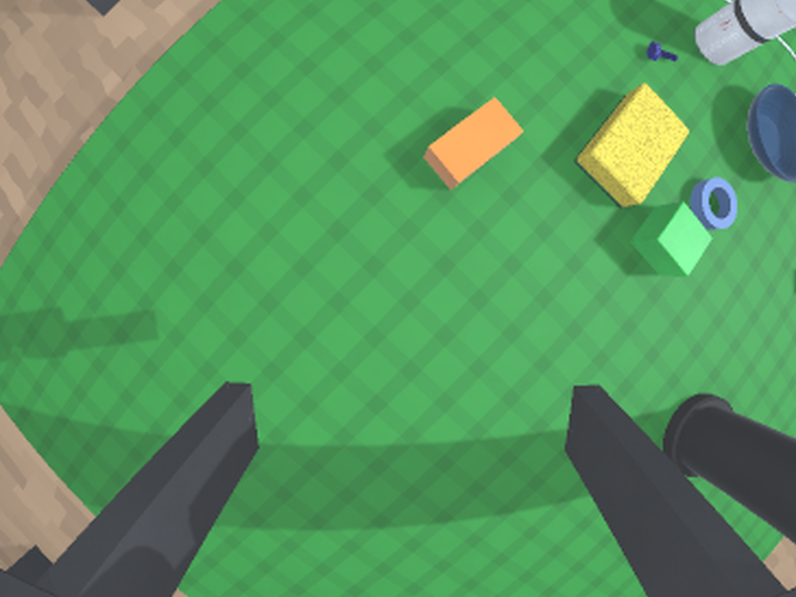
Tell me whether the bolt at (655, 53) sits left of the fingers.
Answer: No
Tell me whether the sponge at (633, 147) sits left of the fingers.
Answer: No
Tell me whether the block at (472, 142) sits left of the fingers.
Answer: No
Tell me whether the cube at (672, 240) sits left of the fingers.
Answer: No
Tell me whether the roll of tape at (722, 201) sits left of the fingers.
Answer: No
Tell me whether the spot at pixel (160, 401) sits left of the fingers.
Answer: Yes
